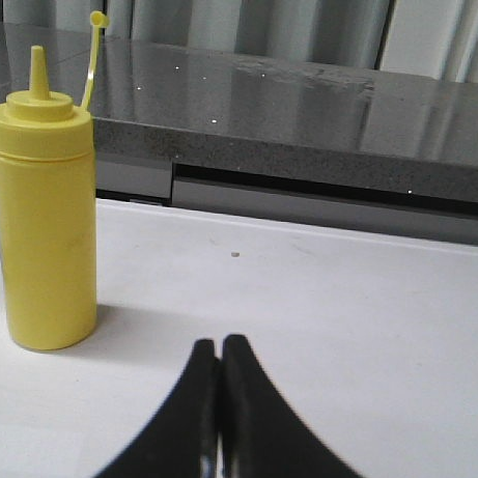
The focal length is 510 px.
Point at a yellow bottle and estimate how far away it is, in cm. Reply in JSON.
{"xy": [39, 134], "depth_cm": 29.1}
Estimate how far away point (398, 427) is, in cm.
33.4
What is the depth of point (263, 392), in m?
0.088
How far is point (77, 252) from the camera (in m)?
0.336
